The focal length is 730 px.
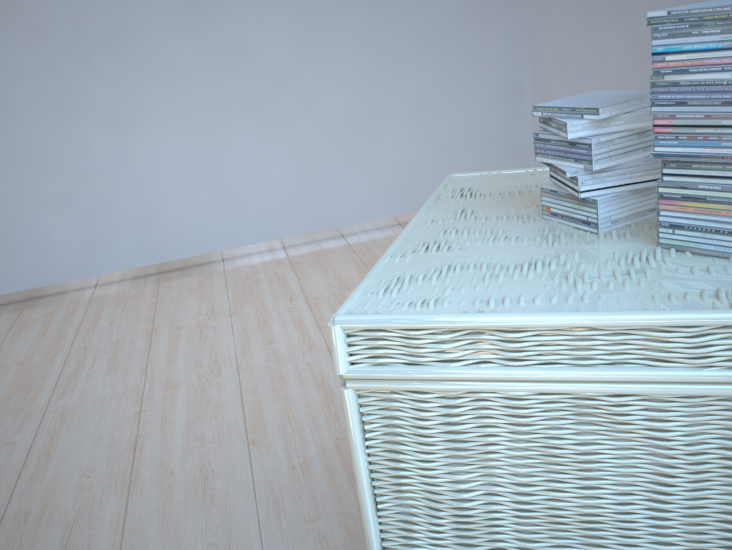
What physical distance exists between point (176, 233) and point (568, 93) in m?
1.61

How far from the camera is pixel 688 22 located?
0.81 meters

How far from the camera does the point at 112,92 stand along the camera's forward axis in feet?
8.80

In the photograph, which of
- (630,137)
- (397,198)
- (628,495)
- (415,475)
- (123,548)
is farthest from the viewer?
(397,198)

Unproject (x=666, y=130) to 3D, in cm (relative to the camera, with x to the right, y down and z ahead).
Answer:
(36, -17, 87)

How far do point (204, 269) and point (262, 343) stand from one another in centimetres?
86

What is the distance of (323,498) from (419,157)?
6.22 ft

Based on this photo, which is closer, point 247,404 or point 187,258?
point 247,404

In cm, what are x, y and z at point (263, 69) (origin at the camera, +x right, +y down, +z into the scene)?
(-39, -79, 277)

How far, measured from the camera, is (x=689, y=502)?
82 cm

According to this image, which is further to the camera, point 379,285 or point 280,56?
point 280,56

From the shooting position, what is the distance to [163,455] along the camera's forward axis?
5.28ft

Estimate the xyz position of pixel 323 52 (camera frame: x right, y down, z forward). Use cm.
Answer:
(-16, -86, 280)

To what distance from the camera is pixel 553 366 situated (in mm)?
807

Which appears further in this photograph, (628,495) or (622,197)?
(622,197)

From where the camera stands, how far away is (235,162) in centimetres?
286

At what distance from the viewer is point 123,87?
2.69 meters

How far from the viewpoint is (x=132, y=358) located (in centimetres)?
215

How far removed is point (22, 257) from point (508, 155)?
1992 mm

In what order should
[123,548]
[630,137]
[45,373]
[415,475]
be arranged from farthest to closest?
[45,373] → [123,548] → [630,137] → [415,475]

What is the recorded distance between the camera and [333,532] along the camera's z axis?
1282 mm

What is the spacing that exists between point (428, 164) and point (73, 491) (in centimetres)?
196

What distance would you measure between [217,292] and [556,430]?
1913 mm
